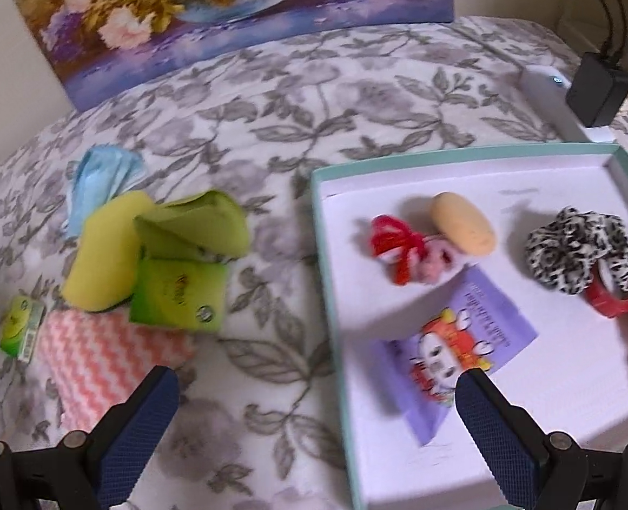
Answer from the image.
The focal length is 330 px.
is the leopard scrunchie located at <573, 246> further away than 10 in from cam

No.

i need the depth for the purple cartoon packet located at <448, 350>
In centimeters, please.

The purple cartoon packet located at <448, 350> sits about 15.5 cm away.

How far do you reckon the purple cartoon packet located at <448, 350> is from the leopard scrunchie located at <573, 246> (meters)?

Close to 0.105 m.

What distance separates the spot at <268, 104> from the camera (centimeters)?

The camera is 29.9 cm from the spot at <268, 104>.

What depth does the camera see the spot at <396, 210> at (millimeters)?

Depth: 229 mm.

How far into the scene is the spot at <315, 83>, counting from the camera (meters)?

Approximately 0.311 m.

